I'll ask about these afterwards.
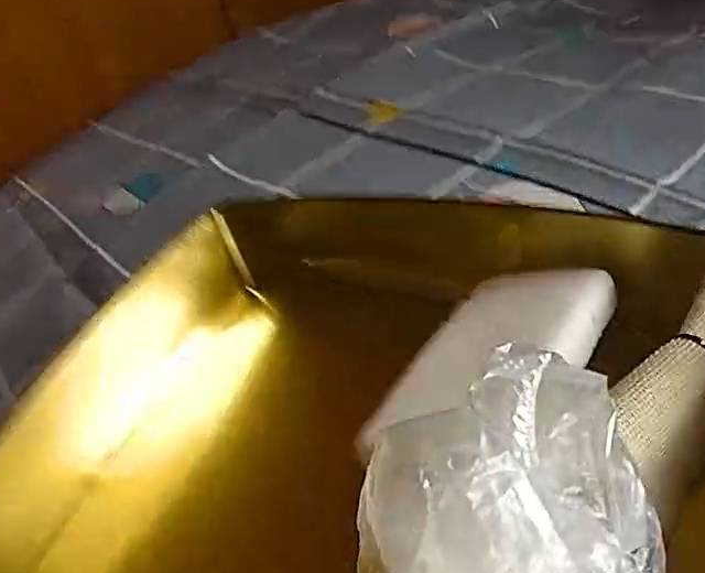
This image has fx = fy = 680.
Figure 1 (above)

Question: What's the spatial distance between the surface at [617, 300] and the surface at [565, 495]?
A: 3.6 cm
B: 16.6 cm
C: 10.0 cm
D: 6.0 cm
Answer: B

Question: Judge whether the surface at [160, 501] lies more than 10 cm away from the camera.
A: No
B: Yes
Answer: B

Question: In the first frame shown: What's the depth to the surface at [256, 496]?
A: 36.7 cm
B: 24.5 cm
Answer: B

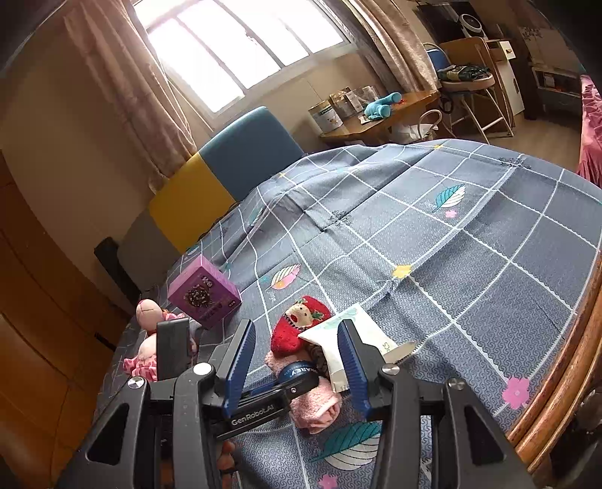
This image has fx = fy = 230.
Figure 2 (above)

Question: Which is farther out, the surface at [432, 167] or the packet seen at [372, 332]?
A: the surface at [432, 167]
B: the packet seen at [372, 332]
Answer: A

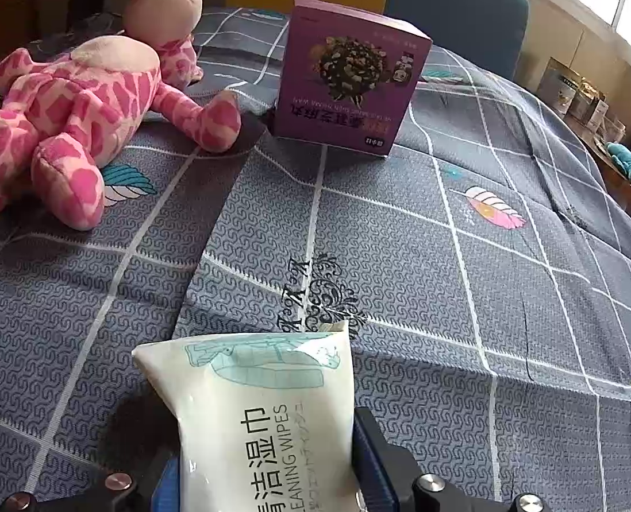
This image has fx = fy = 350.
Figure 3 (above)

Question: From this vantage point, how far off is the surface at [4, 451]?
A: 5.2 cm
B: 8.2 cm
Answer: B

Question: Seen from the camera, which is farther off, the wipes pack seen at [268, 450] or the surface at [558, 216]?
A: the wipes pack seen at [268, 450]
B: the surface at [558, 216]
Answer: B

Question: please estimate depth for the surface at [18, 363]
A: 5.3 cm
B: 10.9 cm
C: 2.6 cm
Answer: B

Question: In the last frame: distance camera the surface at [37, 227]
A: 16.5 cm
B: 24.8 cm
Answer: A

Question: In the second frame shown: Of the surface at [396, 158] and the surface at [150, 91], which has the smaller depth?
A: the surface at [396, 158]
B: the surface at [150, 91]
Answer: A

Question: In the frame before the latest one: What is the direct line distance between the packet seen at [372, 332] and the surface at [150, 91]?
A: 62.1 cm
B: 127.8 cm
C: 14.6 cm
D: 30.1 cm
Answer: B

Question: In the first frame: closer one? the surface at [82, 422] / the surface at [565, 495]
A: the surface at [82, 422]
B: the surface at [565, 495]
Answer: B

